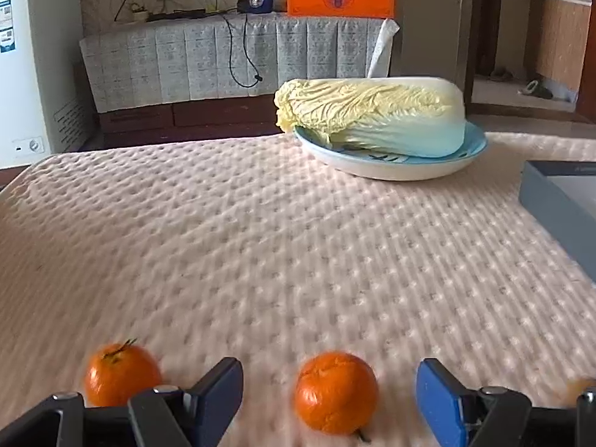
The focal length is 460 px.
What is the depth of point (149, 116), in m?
1.684
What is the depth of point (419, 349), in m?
0.254
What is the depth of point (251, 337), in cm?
25.8
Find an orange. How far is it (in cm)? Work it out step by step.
Position in the image: (337, 392)
Endpoints: (297, 380), (376, 405)
Size in the image = √((376 - 297)² + (405 - 380)²) = 83 px
Real size ≈ 3.8 cm
Distance = focal length · real size / size in the image = 460 · 3.8 / 83 = 21.1 cm
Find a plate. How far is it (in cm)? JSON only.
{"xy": [360, 163], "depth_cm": 40.7}
